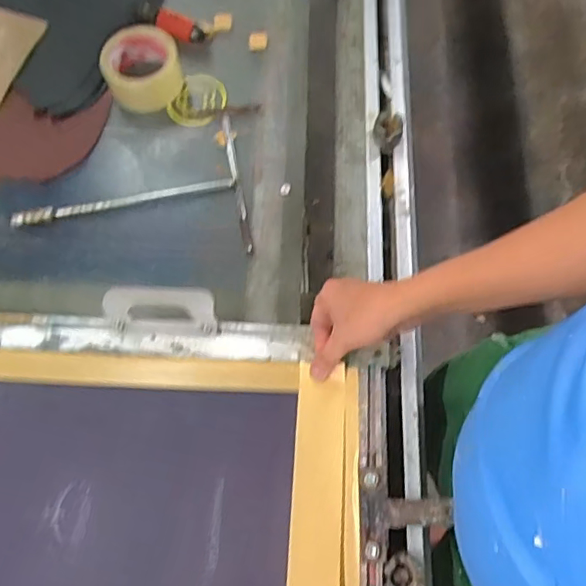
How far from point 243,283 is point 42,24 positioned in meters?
0.471

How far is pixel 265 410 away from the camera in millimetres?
580

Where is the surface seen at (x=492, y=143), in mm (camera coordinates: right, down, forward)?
(584, -439, 1579)

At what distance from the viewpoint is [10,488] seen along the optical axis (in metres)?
0.554

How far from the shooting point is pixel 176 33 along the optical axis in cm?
73.8

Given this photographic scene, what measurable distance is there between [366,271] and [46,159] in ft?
1.415

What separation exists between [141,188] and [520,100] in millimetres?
1344

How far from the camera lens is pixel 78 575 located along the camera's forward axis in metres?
0.524

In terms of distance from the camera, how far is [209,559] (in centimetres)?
53.3

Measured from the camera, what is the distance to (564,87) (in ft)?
5.214

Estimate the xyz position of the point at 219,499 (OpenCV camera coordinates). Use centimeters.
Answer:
(-7.5, 21.2, 55.5)

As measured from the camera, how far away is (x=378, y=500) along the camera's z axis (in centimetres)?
50.8

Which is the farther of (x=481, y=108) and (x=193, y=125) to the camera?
(x=481, y=108)

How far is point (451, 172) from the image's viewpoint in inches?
61.90

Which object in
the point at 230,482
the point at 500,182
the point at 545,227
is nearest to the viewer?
the point at 545,227

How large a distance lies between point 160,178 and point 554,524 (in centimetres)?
57.6

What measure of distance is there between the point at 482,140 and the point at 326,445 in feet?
4.312

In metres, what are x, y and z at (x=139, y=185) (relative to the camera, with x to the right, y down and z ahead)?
(-0.198, -0.138, 0.694)

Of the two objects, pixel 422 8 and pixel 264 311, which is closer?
pixel 264 311

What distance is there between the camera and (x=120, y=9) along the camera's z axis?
751mm

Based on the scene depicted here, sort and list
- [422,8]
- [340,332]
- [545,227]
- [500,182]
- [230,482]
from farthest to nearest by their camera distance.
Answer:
[422,8]
[500,182]
[230,482]
[340,332]
[545,227]

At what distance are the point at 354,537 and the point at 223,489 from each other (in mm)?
143

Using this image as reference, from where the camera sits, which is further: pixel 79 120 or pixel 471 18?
pixel 471 18
